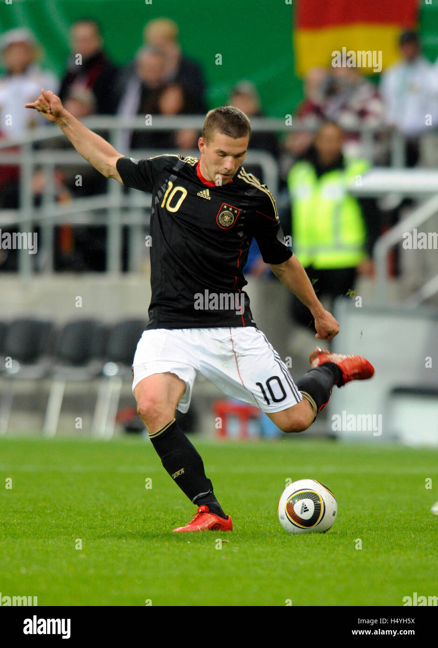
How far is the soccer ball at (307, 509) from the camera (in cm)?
598.8
